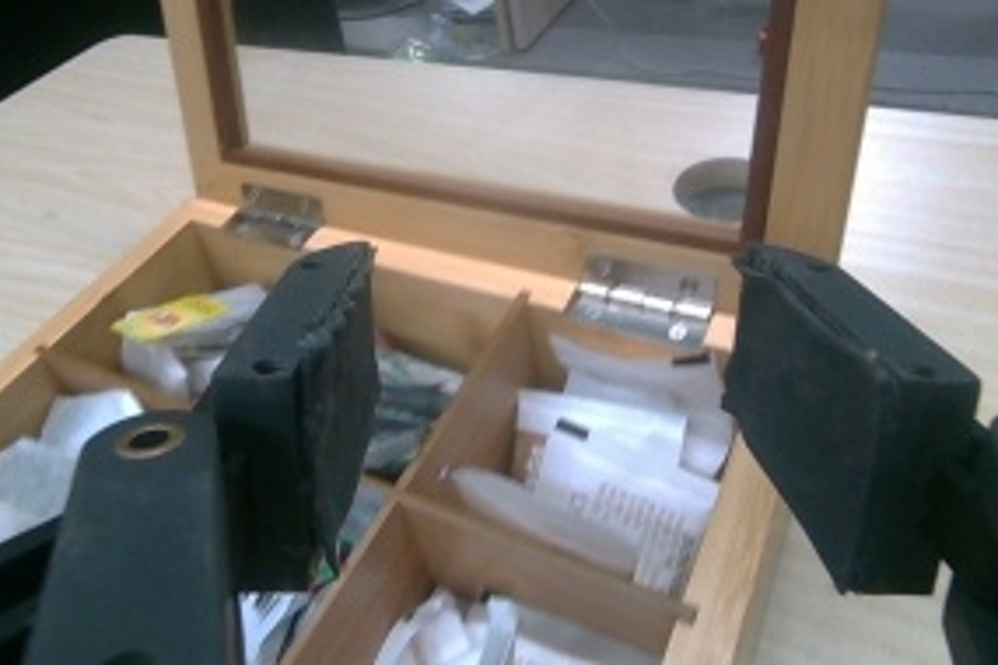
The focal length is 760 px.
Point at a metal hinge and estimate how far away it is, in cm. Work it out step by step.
Position in the image: (649, 302)
Endpoints: (582, 283), (708, 314)
Apparent size = √((708 − 582)² + (314 − 283)²) = 130 px
Actual size ≈ 3.6 cm
Distance from the camera = focal length × actual size ÷ apparent size = 760 × 3.6 ÷ 130 = 21.0 cm
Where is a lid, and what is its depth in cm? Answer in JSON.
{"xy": [534, 169], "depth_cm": 23.0}
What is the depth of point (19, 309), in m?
0.380
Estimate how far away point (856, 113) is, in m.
0.171
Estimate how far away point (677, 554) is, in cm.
18.2
